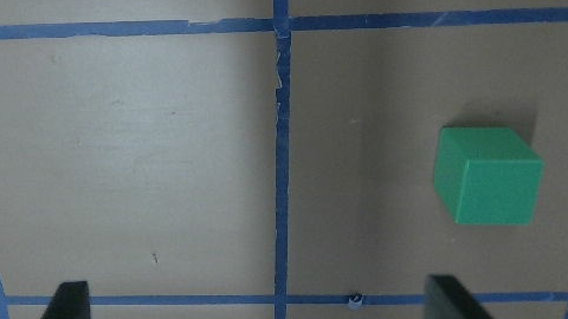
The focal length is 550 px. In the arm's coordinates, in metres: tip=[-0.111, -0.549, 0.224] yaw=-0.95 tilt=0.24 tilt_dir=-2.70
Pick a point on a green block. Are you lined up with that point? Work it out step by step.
Green block: at (486, 175)
Where the gripper would land: (244, 60)
Error right in the picture ≈ 0.154 m
Error up in the picture ≈ -0.065 m
Picture right, in the arm's axes = (cos(yaw), sin(yaw)) = (cos(-0.95), sin(-0.95)) = (0.582, -0.813)
Picture up, in the arm's axes = (-sin(yaw), cos(yaw)) = (0.813, 0.582)
Move = error right × picture right + error up × picture up = 0.154 × (0.582, -0.813) + (-0.065) × (0.813, 0.582) = (0.037, -0.163) m
New position = tip + move = (-0.111, -0.549) + (0.037, -0.163) = (-0.074, -0.712) m
Distance to move = √(0.037² + (-0.163)²) = 0.167 m
Lined up (within 0.02 m)? 0.167 ≥ 0.02, so no
